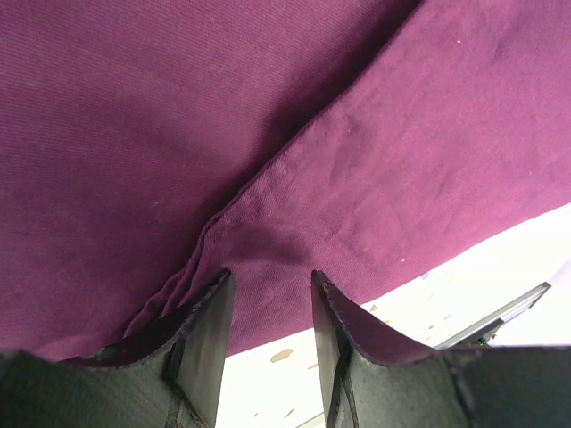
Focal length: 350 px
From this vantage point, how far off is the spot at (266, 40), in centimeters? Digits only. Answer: 9.5
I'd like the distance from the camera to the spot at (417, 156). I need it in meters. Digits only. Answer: 0.160
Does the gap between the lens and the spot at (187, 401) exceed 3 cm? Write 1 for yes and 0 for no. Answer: 1
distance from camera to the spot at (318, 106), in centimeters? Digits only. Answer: 11.9
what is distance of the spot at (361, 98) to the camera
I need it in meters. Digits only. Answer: 0.121
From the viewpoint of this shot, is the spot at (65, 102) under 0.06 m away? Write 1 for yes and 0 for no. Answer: 0
